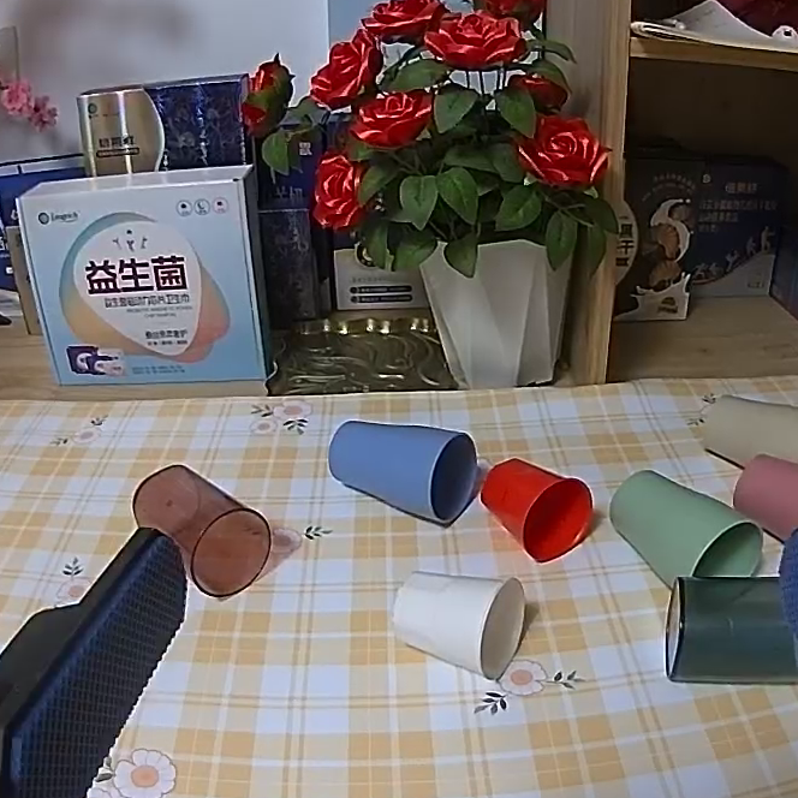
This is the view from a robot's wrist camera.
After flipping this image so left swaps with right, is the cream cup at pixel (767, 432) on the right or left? left
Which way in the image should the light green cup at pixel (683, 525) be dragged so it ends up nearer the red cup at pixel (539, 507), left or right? left
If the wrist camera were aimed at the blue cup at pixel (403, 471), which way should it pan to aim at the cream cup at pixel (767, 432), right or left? right
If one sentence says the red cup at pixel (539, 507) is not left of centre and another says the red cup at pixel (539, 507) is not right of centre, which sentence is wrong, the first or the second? the second
